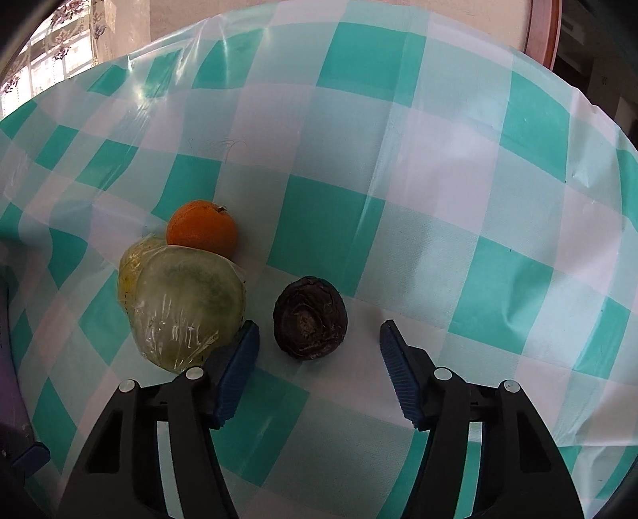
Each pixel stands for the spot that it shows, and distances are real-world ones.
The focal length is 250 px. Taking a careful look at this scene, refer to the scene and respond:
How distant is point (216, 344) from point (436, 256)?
118 millimetres

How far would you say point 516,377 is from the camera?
3.97 inches

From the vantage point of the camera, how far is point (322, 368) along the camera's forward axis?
0.379 feet

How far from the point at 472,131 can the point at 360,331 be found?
128 millimetres

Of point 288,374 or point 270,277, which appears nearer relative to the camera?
point 288,374

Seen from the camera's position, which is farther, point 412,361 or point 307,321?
point 307,321

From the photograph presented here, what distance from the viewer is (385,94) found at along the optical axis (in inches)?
4.28

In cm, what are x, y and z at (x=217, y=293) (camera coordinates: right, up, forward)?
(-4.5, -1.2, 10.1)

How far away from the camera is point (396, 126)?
11.3cm

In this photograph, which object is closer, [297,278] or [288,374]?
[288,374]

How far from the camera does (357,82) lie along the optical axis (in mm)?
110

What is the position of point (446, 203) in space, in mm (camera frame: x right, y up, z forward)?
(67, 33, 116)

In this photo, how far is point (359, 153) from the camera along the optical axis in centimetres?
12.2

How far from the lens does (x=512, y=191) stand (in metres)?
0.103

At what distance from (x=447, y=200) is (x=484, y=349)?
0.087 meters

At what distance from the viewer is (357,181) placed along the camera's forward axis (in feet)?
0.414

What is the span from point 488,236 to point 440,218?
0.031 metres

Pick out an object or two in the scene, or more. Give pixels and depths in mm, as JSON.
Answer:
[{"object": "dark fruit", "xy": [310, 318], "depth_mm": 110}, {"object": "bench", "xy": [398, 179], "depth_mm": 121}, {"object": "wrapped green fruit", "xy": [187, 307], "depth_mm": 95}]
